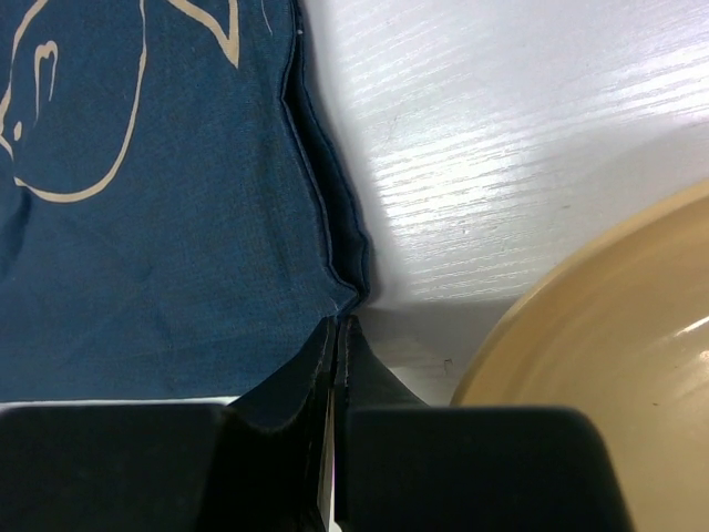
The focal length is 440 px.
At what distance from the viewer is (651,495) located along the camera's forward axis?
0.368 feet

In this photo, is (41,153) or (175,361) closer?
(175,361)

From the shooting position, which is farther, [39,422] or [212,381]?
[212,381]

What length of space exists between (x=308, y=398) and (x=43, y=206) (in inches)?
10.16

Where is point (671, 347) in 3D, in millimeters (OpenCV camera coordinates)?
(74, 18, 102)

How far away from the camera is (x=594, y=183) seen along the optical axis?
11.2 cm

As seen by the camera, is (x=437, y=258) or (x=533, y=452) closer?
(x=533, y=452)

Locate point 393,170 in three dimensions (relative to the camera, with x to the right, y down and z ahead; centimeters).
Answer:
(1.2, -3.2, 14.1)

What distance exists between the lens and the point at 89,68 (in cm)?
21.1

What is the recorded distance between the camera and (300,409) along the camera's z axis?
0.230 ft

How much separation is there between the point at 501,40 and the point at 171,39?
0.131m

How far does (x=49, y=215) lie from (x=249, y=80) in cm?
17.9

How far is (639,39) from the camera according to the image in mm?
101

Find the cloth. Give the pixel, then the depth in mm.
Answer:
(145, 222), 207 mm

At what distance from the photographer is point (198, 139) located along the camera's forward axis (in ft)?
0.583

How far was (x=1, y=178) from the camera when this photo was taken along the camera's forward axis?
0.280m

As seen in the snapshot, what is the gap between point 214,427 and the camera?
0.108 ft

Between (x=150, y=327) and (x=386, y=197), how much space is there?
0.490 ft
